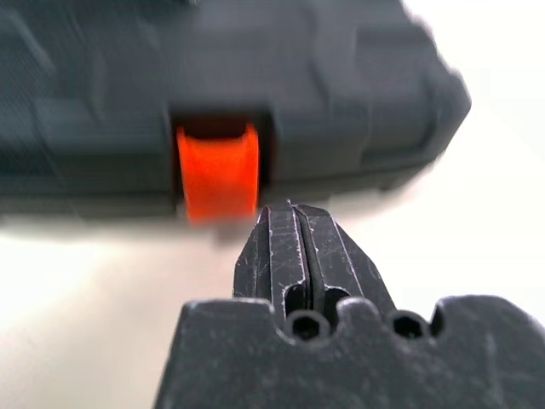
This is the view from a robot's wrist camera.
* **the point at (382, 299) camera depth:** 2.4 inches
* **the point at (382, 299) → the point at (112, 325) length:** 4.3 inches
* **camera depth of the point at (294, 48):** 5.5 inches
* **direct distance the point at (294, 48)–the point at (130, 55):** 2.5 inches
